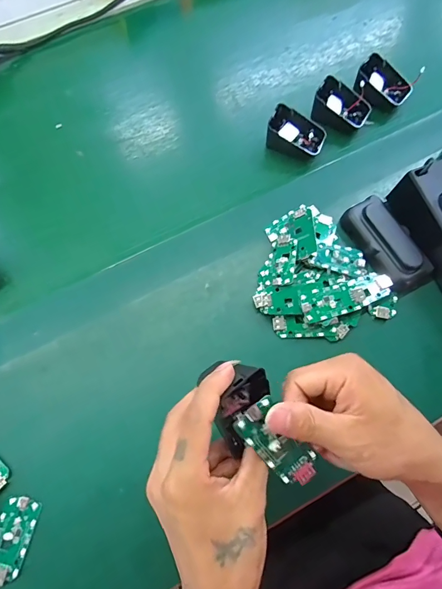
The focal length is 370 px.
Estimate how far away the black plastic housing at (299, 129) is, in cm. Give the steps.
Opposite edges: (268, 122), (321, 149)
Physical size ≈ 7.3 cm
Size in the image = sqrt((321 - 268)^2 + (149 - 122)^2) = 59 px
Distance = focal length * physical size / size in the image = 370 * 7.3 / 59 = 45.8 cm
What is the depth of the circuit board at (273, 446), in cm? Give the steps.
Opposite edges: (248, 408), (307, 482)
Physical size ≈ 6.4 cm
Size in the image = sqrt((307 - 248)^2 + (482 - 408)^2) = 95 px
Distance = focal length * physical size / size in the image = 370 * 6.4 / 95 = 24.9 cm
